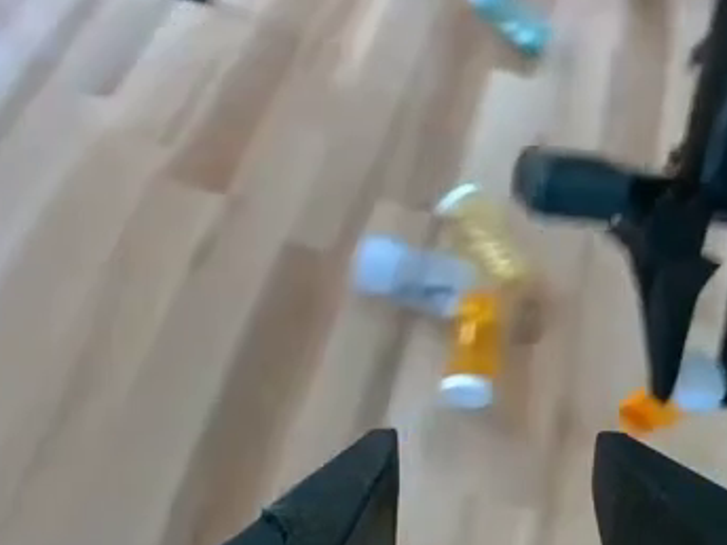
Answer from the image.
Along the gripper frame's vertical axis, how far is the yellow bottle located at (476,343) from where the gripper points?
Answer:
You'd move 7.2 cm down.
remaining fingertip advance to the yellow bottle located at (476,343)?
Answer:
25.8 cm from the fingertips.
